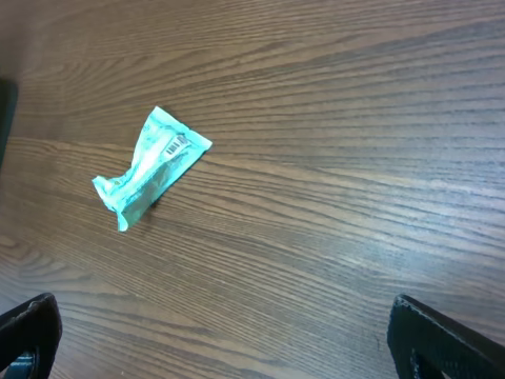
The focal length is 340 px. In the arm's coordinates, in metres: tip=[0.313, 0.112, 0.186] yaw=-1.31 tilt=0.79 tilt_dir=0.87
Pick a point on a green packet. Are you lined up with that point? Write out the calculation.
Green packet: pixel (169, 147)
Spot straight below the gripper: (351, 277)
Error right in the image ≈ -0.161 m
Error up in the image ≈ 0.122 m
Image right, in the arm's axes = (cos(yaw), sin(yaw)) = (cos(-1.31), sin(-1.31)) = (0.258, -0.966)
Image up, in the arm's axes = (-sin(yaw), cos(yaw)) = (0.966, 0.258)
Move = error right * image right + error up * image up = -0.161 * (0.258, -0.966) + 0.122 * (0.966, 0.258) = (0.076, 0.187) m
Goal = tip + move = (0.313, 0.112) + (0.076, 0.187) = (0.389, 0.299) m
Length of the move = sqrt(0.076^2 + 0.187^2) = 0.202 m
Lined up (within 0.02 m)? 0.202 >= 0.02, so no
